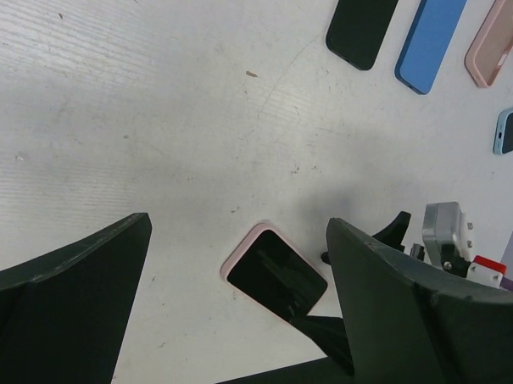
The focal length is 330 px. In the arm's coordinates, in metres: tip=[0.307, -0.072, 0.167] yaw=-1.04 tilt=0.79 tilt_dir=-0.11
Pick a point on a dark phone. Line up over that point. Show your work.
Dark phone: at (367, 2)
Spot straight below the gripper: (150, 160)
Gap right in the image ≈ 0.228 m
Gap up in the image ≈ 0.142 m
Image right, in the arm's axes = (cos(yaw), sin(yaw)) = (cos(-1.04), sin(-1.04)) = (0.506, -0.862)
Image up, in the arm's axes = (-sin(yaw), cos(yaw)) = (0.862, 0.506)
Move = gap right * image right + gap up * image up = 0.228 * (0.506, -0.862) + 0.142 * (0.862, 0.506) = (0.238, -0.125) m
Target = tip + move = (0.307, -0.072) + (0.238, -0.125) = (0.545, -0.197) m
Distance to move = sqrt(0.238^2 + (-0.125)^2) = 0.269 m
Lined up before moving (within 0.02 m)? 0.269 >= 0.02, so no
